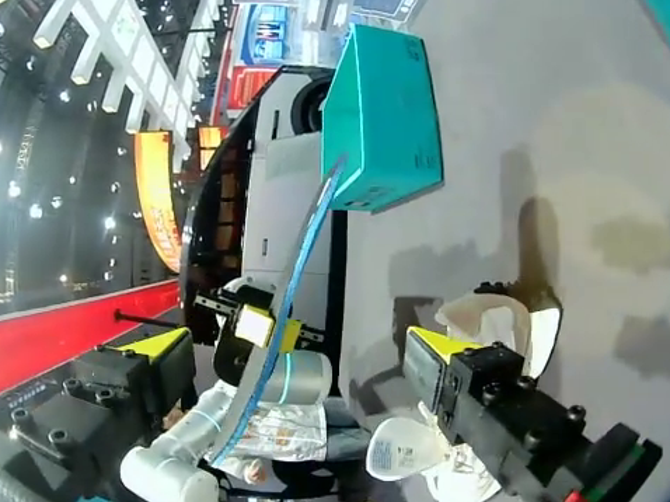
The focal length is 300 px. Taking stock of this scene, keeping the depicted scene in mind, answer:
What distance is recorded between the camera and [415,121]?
17.40 inches

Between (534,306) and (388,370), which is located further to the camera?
(388,370)

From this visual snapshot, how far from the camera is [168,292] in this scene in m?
6.26

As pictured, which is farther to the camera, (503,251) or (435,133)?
(435,133)

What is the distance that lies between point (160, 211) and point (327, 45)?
4.91 meters

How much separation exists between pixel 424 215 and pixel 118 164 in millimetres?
6714

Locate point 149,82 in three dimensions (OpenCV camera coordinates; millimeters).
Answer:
(-4217, -3889, 5068)

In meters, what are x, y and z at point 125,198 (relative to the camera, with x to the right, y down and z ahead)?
(-4.553, -1.092, 5.265)

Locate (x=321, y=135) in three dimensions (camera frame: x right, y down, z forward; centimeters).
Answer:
(-3.3, -32.5, 79.4)

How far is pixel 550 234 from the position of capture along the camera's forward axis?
0.798 feet

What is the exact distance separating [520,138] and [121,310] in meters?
7.25

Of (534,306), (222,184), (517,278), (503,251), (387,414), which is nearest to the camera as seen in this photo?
(534,306)

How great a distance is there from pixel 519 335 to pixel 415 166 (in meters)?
0.30

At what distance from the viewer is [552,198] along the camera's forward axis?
23.8 cm

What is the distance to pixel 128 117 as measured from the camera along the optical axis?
4.88m

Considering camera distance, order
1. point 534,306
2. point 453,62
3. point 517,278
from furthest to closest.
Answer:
point 453,62 → point 517,278 → point 534,306

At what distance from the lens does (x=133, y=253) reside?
564.2cm

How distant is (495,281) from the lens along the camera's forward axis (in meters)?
0.33

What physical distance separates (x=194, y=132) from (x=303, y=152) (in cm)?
633.1

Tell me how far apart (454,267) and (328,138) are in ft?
1.73

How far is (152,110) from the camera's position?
548.5 centimetres

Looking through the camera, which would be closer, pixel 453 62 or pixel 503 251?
pixel 503 251

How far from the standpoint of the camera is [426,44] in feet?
1.46
